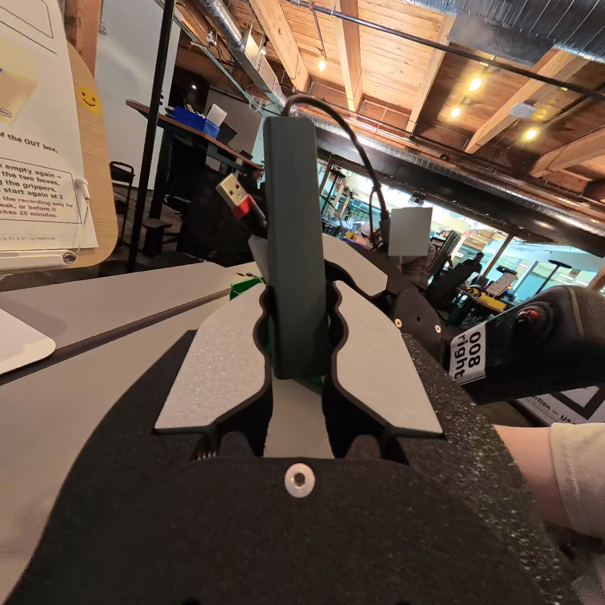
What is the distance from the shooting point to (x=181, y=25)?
14.091 feet

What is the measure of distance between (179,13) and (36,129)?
641.4cm

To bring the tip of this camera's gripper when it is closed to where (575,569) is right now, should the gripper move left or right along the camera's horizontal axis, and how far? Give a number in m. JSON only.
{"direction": "right", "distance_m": 0.304}

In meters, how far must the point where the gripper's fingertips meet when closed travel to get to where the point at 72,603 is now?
0.124

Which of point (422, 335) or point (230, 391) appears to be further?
point (422, 335)

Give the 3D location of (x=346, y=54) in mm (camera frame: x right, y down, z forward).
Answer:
(624, -3545, 3627)

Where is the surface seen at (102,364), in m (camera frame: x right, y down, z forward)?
(-0.263, 0.082, 0.334)

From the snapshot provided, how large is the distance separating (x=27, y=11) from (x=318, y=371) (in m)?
0.404

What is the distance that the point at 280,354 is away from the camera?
0.125 metres

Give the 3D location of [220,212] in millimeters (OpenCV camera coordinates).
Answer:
(-515, -560, 1586)

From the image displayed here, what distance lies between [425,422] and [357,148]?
796mm

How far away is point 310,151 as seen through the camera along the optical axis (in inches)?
5.33

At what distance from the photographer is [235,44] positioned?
369.8 centimetres

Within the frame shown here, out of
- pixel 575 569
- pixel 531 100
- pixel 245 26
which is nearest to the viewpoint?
pixel 575 569

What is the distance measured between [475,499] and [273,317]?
0.096 m

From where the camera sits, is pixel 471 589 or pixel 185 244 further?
pixel 185 244

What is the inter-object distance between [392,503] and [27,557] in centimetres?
27.8

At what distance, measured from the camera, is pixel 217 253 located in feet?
5.373

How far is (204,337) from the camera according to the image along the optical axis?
9.0 cm

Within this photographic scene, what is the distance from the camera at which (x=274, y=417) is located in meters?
0.368

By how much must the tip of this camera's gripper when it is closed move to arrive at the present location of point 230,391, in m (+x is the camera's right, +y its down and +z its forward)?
(-0.019, 0.033, -0.073)

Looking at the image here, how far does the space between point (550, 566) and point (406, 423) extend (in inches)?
1.17

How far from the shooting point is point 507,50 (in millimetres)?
1903

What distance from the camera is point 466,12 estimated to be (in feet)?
5.821

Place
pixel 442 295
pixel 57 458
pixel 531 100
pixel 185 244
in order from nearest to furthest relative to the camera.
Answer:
pixel 57 458 < pixel 185 244 < pixel 442 295 < pixel 531 100

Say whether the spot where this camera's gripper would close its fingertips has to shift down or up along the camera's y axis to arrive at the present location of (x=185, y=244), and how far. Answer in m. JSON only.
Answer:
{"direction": "up", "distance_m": 0.355}

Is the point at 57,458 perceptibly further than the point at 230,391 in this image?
Yes
